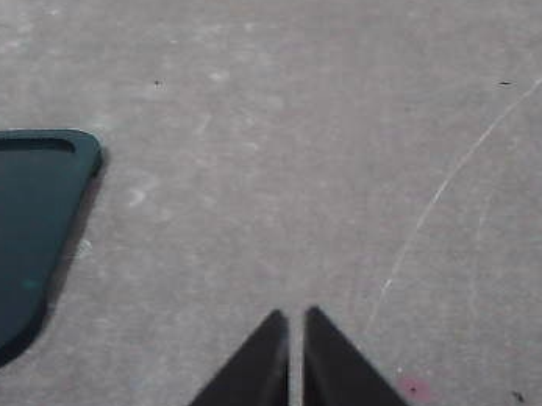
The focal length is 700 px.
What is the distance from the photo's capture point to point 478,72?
0.46 metres

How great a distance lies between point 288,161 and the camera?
1.228 ft

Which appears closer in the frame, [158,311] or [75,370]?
[75,370]

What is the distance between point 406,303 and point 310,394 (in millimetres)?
187

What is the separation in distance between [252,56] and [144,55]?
7.4 cm

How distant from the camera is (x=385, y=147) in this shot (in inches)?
15.08

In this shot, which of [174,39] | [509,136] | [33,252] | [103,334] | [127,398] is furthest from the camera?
[174,39]

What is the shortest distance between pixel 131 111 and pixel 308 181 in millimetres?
126

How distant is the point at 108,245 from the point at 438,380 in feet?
0.51

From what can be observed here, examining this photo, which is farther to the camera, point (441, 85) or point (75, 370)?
point (441, 85)

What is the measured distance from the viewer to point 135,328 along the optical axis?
28.1cm

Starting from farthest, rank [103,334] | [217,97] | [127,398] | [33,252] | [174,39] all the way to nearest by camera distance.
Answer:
[174,39] > [217,97] > [33,252] > [103,334] > [127,398]

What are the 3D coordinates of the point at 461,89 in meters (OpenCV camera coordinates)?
(0.120, -0.071, 0.436)

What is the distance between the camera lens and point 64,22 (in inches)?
20.75

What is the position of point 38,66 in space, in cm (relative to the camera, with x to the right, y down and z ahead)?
(-15.4, -9.1, 46.8)

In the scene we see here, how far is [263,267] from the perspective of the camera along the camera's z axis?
1.008 feet

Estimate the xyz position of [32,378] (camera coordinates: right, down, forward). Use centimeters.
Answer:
(-8.6, 6.3, 26.3)

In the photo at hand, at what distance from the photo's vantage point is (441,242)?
0.32m

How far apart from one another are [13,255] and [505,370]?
20.8 cm

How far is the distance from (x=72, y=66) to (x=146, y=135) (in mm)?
107

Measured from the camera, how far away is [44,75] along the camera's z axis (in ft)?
1.50

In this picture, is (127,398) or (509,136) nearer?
(127,398)

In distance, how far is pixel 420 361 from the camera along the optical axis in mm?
265
